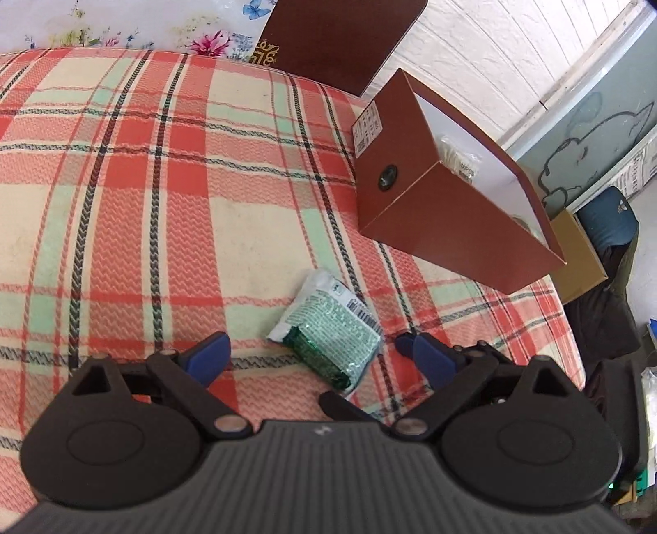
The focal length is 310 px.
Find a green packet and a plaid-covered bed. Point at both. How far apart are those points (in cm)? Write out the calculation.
Green packet: at (329, 333), depth ≈ 17.3 cm
Plaid-covered bed: at (164, 197), depth ≈ 18.9 cm
Difference across the image ≈ 14.1 cm
Depth difference = 18.9 − 17.3 = 1.6 cm
Straight-line distance = √(difference across the image² + depth difference²) = √(14.1² + 1.6²) = 14.2 cm
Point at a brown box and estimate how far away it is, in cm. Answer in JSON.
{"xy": [444, 206], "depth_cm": 23.1}
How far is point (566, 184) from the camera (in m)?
0.964
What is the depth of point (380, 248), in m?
0.278
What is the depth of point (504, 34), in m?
0.382
